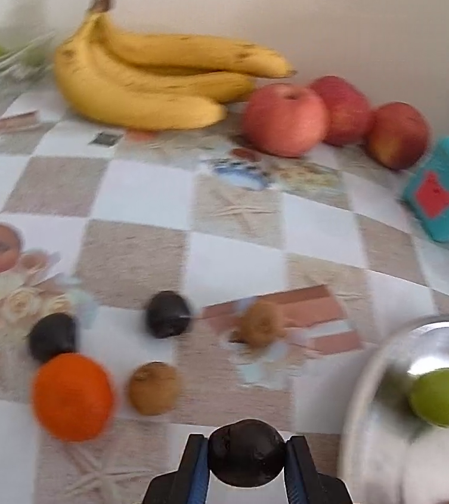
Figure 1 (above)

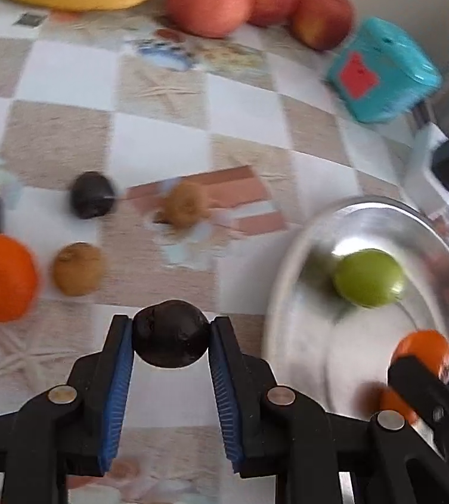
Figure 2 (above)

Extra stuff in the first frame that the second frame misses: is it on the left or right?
left
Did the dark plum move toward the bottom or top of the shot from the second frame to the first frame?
bottom
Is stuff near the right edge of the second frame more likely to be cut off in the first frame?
yes
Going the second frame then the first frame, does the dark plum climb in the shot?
no
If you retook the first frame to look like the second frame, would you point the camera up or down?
down
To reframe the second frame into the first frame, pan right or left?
left
